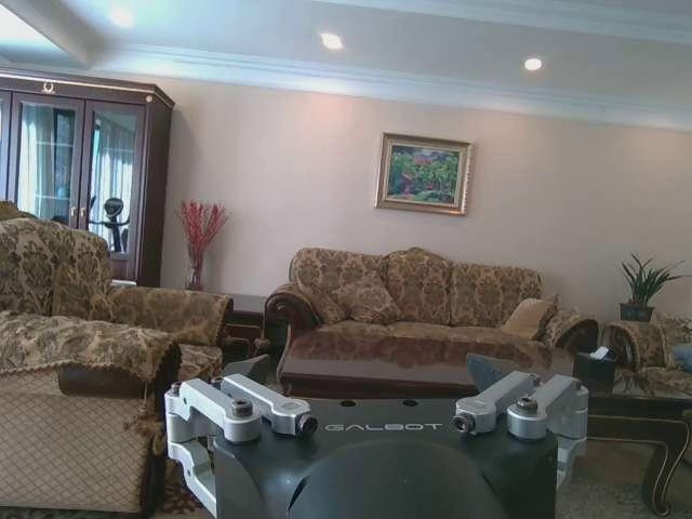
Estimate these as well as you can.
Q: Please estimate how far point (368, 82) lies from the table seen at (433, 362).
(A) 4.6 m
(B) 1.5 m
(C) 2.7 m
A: C
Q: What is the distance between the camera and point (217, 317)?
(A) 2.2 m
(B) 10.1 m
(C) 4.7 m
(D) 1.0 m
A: A
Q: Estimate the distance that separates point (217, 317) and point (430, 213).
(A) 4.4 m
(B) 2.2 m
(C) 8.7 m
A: B
